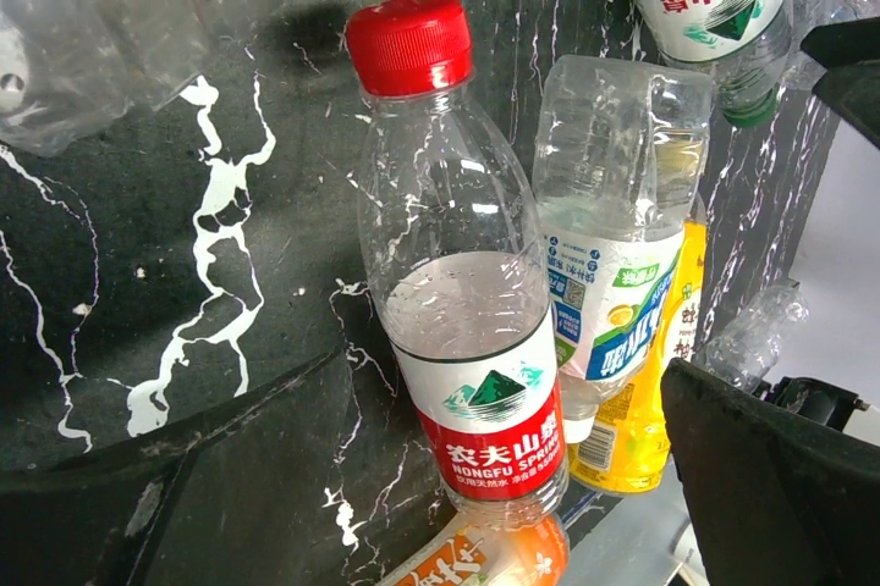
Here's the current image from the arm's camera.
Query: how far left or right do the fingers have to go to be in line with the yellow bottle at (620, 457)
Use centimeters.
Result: right 6.9 cm
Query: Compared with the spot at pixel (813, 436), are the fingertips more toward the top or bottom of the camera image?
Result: top
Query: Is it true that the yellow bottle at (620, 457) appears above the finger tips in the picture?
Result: no
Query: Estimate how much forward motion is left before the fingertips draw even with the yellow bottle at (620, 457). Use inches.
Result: 2.0 in
